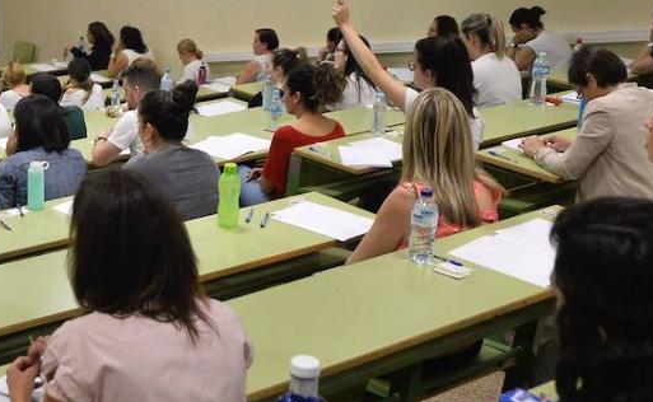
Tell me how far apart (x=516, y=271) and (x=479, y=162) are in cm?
194

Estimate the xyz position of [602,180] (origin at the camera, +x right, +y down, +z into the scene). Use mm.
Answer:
(1118, -88, 5131)

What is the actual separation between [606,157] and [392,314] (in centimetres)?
203

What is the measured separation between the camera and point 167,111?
4663 mm

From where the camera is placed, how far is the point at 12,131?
21.9 feet

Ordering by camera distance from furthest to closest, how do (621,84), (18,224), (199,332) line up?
(621,84) → (18,224) → (199,332)

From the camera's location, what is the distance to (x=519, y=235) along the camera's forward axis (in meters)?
4.08

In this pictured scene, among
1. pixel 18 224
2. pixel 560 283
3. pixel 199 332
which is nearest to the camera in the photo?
pixel 560 283

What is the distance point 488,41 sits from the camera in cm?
715

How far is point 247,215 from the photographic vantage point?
4551 millimetres

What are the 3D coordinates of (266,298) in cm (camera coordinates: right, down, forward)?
(-17, 28, 345)

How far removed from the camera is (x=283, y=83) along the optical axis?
22.2 ft

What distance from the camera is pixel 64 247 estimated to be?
4.45 meters

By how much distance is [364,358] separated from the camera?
311cm

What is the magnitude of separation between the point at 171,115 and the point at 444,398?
1601 millimetres

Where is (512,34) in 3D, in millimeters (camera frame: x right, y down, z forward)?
(1326, -1206, 8933)

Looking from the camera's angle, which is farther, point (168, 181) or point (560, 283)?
point (168, 181)

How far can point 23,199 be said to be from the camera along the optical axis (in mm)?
4854

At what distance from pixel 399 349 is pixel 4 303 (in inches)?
48.9

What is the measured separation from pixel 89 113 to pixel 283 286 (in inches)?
165

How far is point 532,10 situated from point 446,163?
4480 mm

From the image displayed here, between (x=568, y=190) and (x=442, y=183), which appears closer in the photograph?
(x=442, y=183)
